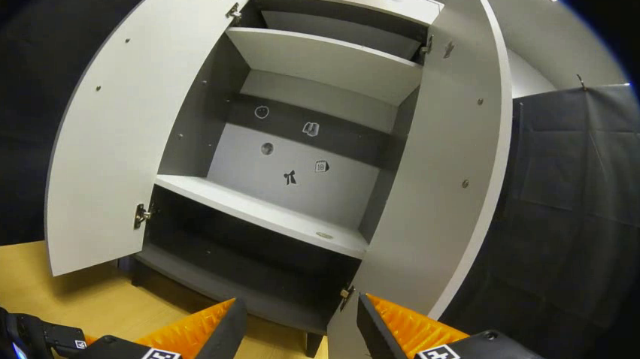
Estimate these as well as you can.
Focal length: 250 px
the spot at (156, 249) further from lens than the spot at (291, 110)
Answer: No
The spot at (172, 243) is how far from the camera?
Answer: Roughly 53.4cm from the viewpoint.
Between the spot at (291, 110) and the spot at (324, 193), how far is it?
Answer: Best guess: 29.5cm.
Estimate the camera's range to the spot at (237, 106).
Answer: Looks like 68.6cm.
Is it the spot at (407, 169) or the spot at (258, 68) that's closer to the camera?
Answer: The spot at (407, 169) is closer to the camera.
